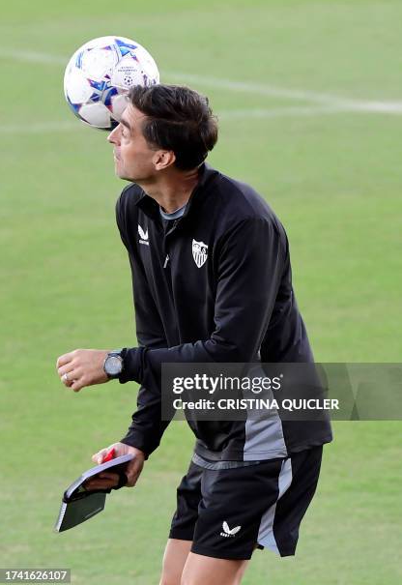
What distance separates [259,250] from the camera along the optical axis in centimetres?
916

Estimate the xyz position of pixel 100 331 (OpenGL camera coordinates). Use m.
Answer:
(-0.78, -0.30, -21.17)

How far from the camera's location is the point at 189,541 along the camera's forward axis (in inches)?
415

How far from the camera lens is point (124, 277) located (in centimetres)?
2386

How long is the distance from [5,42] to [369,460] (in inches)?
1221

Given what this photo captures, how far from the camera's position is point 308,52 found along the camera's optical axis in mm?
42501

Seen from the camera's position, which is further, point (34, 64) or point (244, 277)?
point (34, 64)

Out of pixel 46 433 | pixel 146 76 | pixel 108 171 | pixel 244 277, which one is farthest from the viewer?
pixel 108 171

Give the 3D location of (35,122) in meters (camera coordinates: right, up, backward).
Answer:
(-2.20, 2.26, -35.97)

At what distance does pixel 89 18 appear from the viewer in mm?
50313

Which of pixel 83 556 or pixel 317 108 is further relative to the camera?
pixel 317 108

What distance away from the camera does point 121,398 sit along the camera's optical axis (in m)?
18.3

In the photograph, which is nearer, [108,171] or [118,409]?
[118,409]

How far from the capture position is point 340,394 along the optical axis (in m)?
13.0

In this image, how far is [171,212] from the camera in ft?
32.1

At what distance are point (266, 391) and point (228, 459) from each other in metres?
0.30

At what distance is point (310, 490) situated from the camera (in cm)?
1013

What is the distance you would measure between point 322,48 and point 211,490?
33550 mm

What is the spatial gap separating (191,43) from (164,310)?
34753mm

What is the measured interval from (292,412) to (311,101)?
2724cm

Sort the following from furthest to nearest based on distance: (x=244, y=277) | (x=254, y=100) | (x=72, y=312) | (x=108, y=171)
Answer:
(x=254, y=100)
(x=108, y=171)
(x=72, y=312)
(x=244, y=277)

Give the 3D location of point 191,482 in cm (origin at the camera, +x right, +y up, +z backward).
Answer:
(-4, -73, -1045)

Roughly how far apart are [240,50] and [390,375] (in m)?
25.1
